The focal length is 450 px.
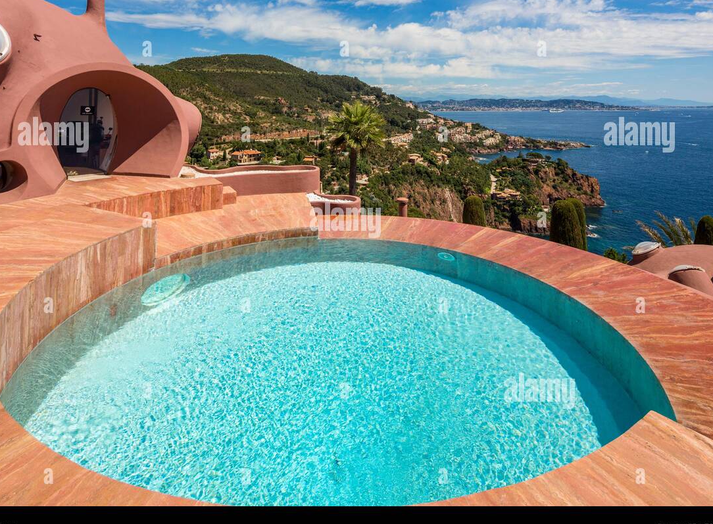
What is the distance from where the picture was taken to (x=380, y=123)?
23680 mm

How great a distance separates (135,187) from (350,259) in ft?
22.1

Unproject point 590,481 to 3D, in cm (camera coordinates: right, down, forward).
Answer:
(219, 205, 433)

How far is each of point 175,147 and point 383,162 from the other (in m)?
52.5

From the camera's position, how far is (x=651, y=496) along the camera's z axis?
411 cm

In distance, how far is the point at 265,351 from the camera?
7768mm

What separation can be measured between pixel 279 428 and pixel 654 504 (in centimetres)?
407

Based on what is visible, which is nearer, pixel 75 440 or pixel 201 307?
pixel 75 440

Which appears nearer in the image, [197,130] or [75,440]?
[75,440]

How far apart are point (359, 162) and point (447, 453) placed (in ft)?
166

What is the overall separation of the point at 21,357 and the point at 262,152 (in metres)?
44.2

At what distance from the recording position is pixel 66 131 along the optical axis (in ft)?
54.4

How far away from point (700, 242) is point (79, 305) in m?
22.5

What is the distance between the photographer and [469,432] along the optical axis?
19.6 ft

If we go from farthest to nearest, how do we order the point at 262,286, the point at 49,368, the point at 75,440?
the point at 262,286, the point at 49,368, the point at 75,440

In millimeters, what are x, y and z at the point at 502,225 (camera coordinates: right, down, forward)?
(19996, -5077, 62203)

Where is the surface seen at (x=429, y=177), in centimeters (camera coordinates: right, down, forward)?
(1060, -1245, 6607)

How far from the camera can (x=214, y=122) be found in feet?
188

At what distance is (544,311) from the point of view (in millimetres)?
9561

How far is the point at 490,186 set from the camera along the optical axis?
7348cm

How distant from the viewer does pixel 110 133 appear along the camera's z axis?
54.7 ft

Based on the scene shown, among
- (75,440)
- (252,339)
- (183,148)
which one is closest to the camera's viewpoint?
(75,440)

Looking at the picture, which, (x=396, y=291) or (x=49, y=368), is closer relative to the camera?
(x=49, y=368)
